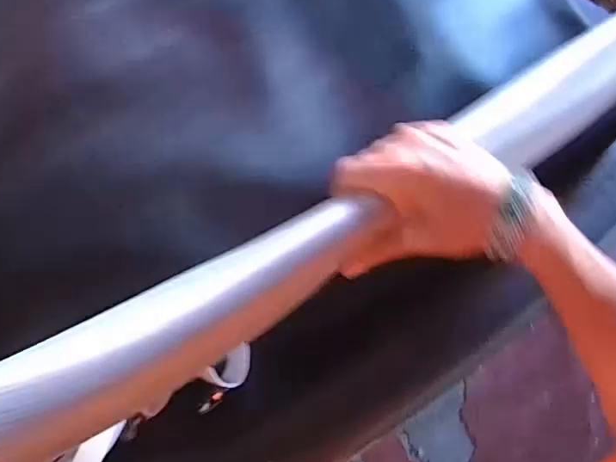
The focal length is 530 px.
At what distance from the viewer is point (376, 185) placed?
36.2 cm

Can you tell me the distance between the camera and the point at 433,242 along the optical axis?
1.172 feet

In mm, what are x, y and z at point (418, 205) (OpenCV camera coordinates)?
(74, -17, 349)

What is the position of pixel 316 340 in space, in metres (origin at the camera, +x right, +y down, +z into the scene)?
(0.008, 0.092, 0.443)

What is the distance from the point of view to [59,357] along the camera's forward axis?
29.8 cm

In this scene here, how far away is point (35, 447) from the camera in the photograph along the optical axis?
292mm

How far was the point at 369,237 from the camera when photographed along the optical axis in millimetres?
372

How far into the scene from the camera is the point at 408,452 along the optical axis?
141.4cm

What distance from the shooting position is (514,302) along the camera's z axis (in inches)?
17.28

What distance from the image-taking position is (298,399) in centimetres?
43.2

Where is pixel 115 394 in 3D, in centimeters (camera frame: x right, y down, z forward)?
(-11.8, 10.5, 30.6)

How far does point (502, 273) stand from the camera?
44.5 cm
